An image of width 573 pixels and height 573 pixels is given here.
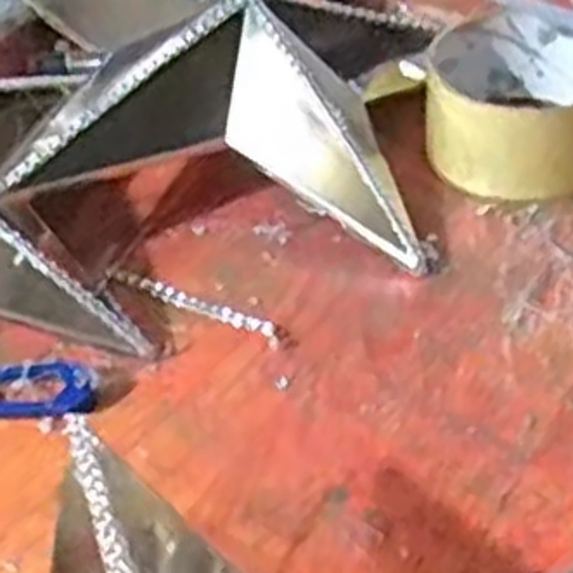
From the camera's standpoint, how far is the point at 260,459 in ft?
1.196

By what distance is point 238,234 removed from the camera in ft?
1.478

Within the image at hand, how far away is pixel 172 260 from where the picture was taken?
441 millimetres

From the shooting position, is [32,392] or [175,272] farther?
[175,272]

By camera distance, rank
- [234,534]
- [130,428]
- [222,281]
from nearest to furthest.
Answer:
[234,534] → [130,428] → [222,281]

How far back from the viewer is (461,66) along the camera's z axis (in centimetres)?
48.7

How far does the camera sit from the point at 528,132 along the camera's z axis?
43.2cm

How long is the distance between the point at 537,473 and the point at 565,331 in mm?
66

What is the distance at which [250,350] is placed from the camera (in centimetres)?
40.1

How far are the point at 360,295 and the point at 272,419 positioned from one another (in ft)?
0.226

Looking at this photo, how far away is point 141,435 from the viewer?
37.5 cm

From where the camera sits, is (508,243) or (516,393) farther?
(508,243)

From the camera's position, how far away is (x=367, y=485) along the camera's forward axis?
0.351 metres

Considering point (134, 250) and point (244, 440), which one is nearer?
point (244, 440)

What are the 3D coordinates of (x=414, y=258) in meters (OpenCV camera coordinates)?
(0.050, -0.011, 0.424)

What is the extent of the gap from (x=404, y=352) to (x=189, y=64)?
170 millimetres

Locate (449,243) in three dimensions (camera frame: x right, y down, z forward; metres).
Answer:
(0.066, -0.017, 0.438)

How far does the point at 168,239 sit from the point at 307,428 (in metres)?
0.119

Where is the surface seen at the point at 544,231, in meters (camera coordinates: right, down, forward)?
(0.105, -0.022, 0.436)

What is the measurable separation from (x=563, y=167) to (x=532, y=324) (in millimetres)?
79

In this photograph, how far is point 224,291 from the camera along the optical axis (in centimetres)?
42.4

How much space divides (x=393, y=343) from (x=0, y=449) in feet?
0.473

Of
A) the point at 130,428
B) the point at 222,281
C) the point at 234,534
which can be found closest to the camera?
the point at 234,534
